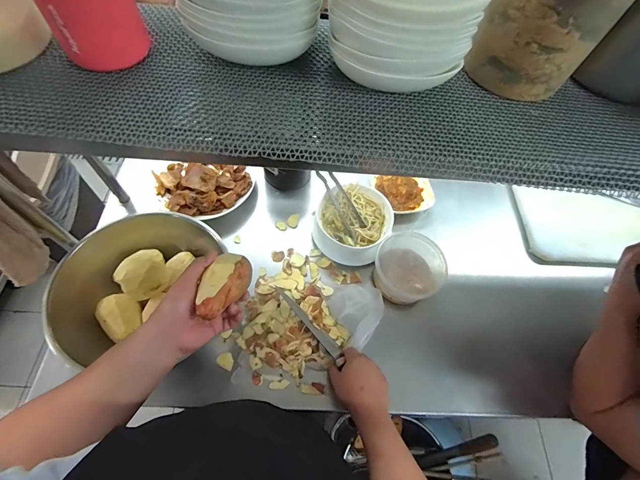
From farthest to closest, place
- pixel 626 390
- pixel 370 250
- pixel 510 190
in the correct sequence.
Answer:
pixel 510 190 → pixel 370 250 → pixel 626 390

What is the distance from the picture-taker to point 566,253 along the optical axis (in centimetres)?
77.5

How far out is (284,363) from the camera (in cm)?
63.4

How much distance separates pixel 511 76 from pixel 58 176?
1620 mm

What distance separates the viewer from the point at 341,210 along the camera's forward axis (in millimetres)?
772

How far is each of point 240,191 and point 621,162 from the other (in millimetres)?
684

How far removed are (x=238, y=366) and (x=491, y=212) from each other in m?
0.736

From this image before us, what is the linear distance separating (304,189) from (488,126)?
1.824 ft

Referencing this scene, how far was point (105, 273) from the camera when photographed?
0.649 m

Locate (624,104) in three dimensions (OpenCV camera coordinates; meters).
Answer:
(0.390, -0.173, 0.418)

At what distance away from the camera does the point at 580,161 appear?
14.00 inches

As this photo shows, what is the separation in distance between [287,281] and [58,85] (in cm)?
49.0

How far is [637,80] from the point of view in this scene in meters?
0.398

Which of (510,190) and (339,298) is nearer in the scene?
(339,298)

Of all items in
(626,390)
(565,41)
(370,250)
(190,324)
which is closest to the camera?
(565,41)

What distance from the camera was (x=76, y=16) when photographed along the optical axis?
0.330 metres

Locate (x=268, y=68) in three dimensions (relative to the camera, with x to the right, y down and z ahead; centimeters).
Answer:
(-6.3, -20.7, 39.5)

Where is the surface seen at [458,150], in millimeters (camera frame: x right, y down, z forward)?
(149, -96, 349)

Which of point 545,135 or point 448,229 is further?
point 448,229

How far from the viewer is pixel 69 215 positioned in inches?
57.38

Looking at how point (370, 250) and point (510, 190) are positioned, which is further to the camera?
point (510, 190)

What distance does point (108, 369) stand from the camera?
0.395m

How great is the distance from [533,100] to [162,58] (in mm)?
455
